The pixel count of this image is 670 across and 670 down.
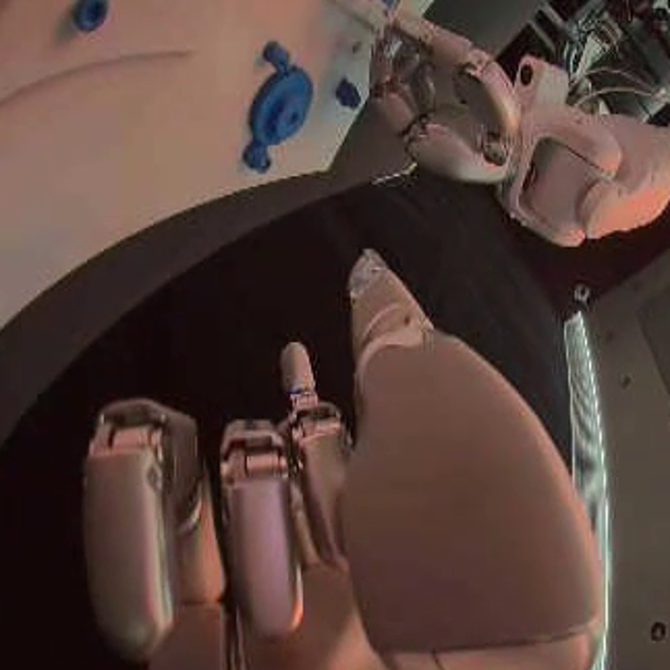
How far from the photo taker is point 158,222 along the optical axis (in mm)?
216

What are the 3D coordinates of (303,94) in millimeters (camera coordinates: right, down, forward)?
(-31, -165, 212)

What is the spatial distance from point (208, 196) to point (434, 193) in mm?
1656

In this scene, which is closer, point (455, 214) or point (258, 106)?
point (258, 106)

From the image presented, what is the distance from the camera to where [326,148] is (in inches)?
13.43

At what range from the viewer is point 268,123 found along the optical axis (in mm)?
214

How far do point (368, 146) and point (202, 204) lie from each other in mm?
307

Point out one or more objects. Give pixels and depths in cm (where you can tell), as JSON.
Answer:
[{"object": "white plate", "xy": [117, 123]}, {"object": "disc", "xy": [281, 102], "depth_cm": 20.4}]

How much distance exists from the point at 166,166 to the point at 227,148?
56 millimetres

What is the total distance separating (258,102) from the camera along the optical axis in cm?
19.7

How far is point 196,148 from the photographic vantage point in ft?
0.617

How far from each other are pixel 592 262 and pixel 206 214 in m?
2.853

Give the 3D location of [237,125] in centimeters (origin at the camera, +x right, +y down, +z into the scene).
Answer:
(-8.2, -13.7, 20.5)

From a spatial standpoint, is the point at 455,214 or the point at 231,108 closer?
the point at 231,108

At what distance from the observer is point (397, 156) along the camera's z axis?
0.587m

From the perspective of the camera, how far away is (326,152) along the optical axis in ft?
1.147

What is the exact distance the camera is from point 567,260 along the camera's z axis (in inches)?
74.04
